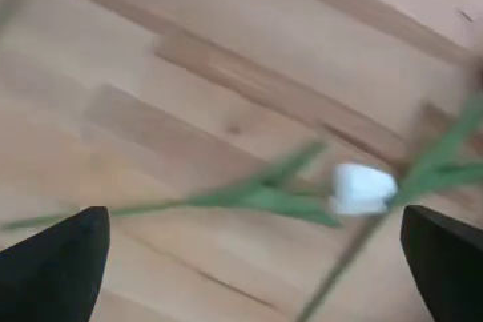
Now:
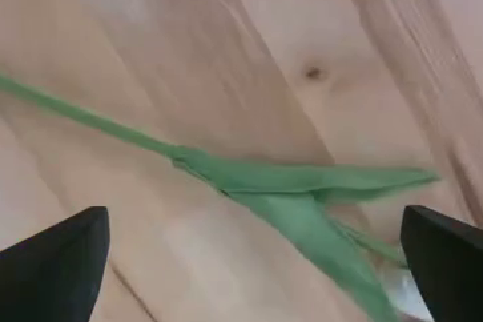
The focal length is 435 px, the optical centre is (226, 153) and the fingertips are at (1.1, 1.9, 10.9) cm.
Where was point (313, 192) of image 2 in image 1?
[266, 183]
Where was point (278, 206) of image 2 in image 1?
[257, 197]
